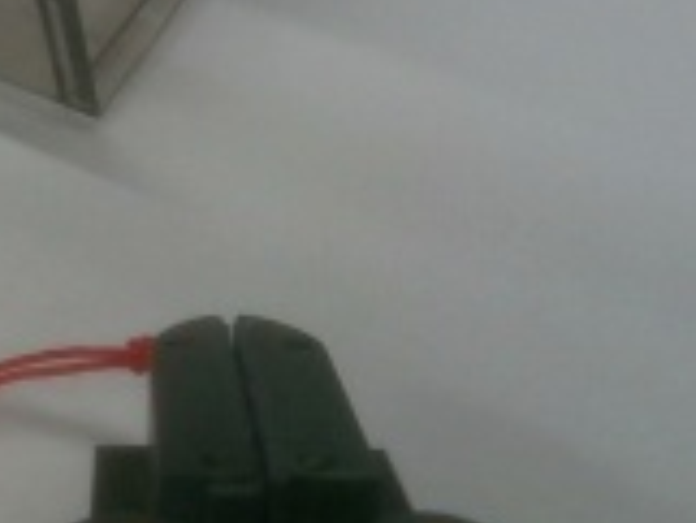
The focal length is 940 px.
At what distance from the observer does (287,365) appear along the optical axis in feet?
0.32

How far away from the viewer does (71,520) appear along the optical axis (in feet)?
0.42

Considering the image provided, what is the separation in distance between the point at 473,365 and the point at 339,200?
3.6 centimetres

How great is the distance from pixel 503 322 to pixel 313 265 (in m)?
0.03

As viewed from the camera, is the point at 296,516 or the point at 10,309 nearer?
the point at 296,516

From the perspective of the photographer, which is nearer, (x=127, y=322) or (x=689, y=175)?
(x=127, y=322)

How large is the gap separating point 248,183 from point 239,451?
89 mm

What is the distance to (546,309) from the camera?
0.517 feet

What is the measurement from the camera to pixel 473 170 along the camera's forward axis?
0.562ft

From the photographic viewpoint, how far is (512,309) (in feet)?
0.52

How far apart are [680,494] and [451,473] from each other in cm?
3.2

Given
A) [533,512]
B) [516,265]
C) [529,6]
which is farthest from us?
[529,6]

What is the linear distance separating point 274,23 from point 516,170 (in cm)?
5.4

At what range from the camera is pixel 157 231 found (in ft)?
0.52

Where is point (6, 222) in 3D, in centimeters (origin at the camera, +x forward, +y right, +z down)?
(15.4, -5.8, -0.7)

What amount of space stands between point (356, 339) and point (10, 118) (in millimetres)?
75

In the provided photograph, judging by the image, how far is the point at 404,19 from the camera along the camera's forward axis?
190mm

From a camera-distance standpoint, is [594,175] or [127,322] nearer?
[127,322]

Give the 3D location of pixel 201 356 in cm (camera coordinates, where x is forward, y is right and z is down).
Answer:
(10.2, -1.6, 1.0)

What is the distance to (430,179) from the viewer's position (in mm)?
169

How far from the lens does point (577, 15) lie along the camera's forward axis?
0.639 feet

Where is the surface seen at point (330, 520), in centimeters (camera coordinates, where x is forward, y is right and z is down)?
(7.8, -0.2, 2.2)

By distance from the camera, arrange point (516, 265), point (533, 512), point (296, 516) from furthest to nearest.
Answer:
point (516, 265) > point (533, 512) > point (296, 516)
